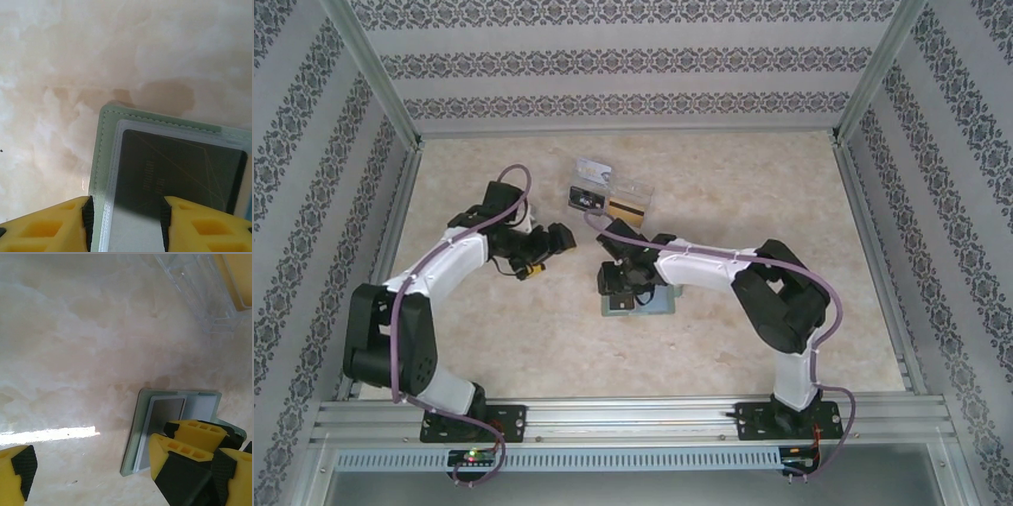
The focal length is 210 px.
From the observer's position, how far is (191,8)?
0.290 ft

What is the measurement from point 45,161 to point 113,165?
0.05 m

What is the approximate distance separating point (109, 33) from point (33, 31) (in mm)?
47

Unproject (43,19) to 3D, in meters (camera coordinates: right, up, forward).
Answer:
(-0.045, 0.058, 0.112)

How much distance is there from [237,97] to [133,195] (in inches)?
2.73

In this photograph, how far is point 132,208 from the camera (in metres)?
0.11

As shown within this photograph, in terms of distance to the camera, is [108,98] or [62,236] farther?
[108,98]

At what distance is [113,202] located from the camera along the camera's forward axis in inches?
4.52

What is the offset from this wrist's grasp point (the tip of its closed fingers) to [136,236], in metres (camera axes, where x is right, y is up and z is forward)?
(0.005, -0.025, 0.020)

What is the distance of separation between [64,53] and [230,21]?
8.1cm

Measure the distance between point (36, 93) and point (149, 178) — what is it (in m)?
0.08

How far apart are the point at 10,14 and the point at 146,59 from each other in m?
0.09

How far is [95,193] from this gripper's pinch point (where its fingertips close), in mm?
31

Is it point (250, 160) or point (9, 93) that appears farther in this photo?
point (9, 93)

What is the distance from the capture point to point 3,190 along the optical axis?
0.14 metres

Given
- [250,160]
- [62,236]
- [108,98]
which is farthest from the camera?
[108,98]

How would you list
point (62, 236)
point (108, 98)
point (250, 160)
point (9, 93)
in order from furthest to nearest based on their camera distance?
point (9, 93)
point (108, 98)
point (250, 160)
point (62, 236)

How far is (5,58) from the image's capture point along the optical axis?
125 mm

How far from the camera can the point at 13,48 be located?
4.80 inches

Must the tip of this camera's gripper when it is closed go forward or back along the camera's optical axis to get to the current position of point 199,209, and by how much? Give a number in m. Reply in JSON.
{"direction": "back", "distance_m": 0.018}

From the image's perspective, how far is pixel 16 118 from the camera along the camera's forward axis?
0.423 ft

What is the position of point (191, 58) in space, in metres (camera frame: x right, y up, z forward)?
(0.029, 0.030, 0.091)

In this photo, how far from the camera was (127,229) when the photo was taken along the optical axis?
4.51 inches

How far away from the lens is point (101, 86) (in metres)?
0.11

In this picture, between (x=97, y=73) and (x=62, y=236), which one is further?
(x=97, y=73)

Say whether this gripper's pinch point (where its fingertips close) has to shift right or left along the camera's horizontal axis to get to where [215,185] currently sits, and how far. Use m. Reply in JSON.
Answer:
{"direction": "right", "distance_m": 0.039}

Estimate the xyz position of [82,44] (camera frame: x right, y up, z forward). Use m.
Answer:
(-0.023, 0.042, 0.107)
